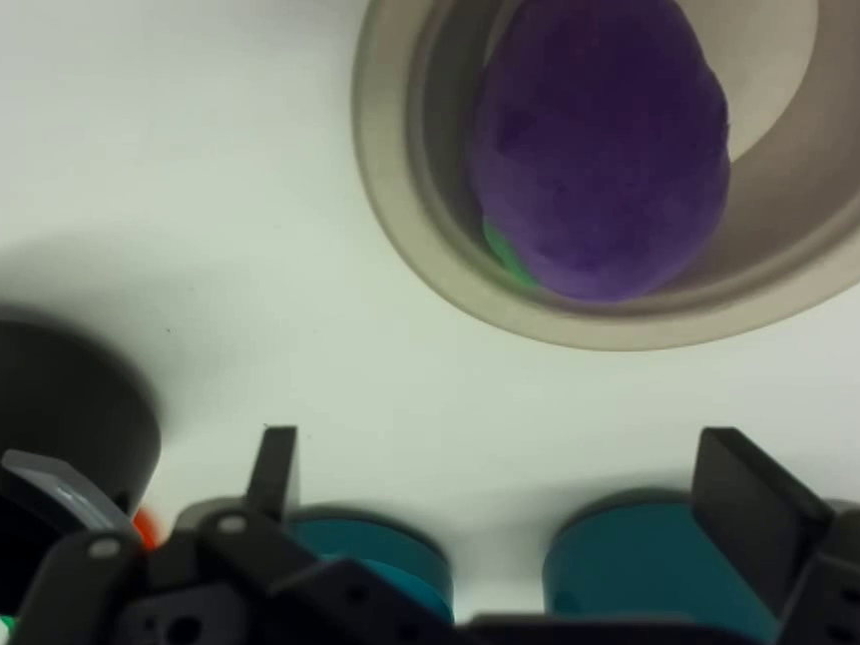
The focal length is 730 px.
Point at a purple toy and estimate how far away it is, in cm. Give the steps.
Location: (600, 163)
Edges: (470, 151), (726, 151)
Size in the image = 726 − 470 = 256 px
Physical size ≈ 6.0 cm
Depth = focal length × physical size / size in the image = 730 × 6.0 / 256 = 17.1 cm
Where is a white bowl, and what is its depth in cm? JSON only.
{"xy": [848, 73], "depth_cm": 19.3}
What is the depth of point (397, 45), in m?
0.180
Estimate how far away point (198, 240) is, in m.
0.275
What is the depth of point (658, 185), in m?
0.167
